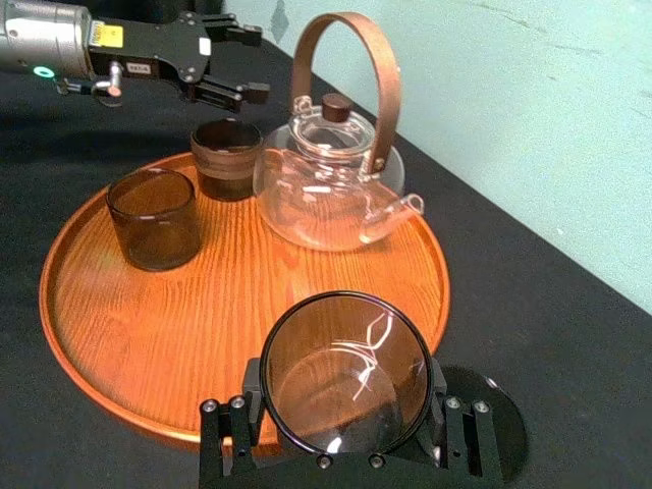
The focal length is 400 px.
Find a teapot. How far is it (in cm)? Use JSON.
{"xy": [329, 173], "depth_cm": 33.1}
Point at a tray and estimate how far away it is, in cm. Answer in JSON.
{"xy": [155, 343], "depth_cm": 28.4}
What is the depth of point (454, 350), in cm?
31.3
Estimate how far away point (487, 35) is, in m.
0.43
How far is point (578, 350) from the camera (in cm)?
32.7
